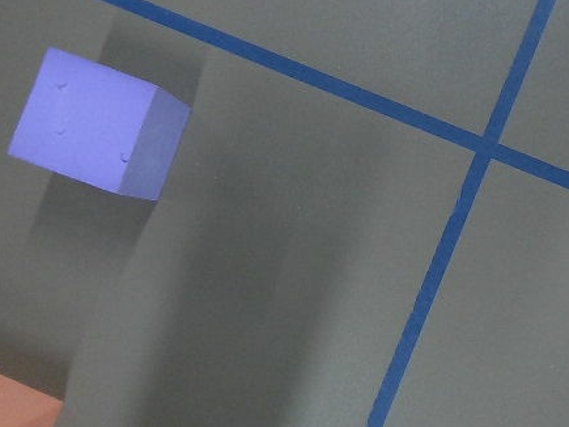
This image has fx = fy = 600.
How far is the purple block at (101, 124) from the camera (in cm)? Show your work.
Actual span ~ 5.8 cm
Edges: (81, 180), (121, 73)
Span in pixels = sqrt((121 - 81)**2 + (180 - 73)**2) = 114 px
Depth = focal length * actual span / span in pixels = 600 * 5.8 / 114 = 30.5 cm
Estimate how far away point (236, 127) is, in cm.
36.7
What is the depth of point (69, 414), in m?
0.361
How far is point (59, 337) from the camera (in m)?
0.362
